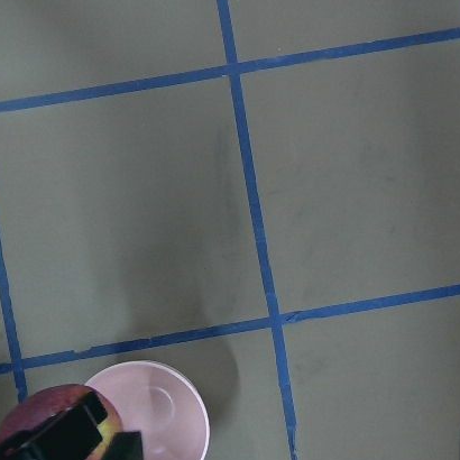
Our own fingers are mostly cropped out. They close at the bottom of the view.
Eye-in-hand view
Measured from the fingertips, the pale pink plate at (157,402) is 35.4 centimeters away.
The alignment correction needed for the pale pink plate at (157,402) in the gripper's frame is 11.1 centimeters left and 11.6 centimeters down.
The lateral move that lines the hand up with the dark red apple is 15.5 centimeters left.
